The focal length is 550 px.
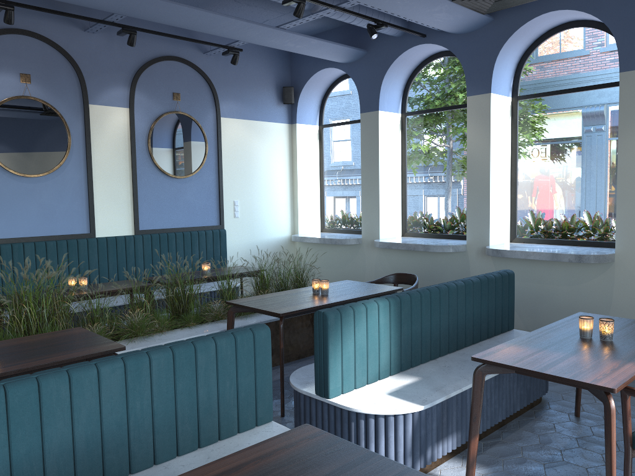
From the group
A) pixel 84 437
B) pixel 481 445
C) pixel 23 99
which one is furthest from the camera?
pixel 23 99

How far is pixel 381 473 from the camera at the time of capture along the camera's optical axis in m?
1.68

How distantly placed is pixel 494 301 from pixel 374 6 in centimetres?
303

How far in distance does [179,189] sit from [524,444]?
517 centimetres

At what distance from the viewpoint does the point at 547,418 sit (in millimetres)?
3894

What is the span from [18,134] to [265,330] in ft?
14.6

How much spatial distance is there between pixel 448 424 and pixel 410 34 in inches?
198

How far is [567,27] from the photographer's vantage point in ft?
19.2

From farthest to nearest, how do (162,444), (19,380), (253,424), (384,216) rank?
(384,216)
(253,424)
(162,444)
(19,380)

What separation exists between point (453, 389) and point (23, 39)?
18.1 ft

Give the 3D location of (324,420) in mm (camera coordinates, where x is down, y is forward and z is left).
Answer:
(1056, 3179, -38)

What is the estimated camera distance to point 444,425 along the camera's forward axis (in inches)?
125

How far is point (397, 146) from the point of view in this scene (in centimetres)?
747

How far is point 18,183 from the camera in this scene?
5.82 meters

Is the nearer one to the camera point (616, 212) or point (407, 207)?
point (616, 212)

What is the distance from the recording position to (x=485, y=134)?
6091 millimetres

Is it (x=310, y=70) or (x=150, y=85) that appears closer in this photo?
(x=150, y=85)

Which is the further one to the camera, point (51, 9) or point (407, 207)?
point (407, 207)

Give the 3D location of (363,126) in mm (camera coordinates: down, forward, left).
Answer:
(-1492, 7373, -611)

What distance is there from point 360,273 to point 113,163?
3.48m

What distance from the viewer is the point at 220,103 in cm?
750

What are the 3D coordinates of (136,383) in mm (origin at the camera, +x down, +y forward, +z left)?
(606, 2291, 753)

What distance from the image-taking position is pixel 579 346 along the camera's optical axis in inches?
118
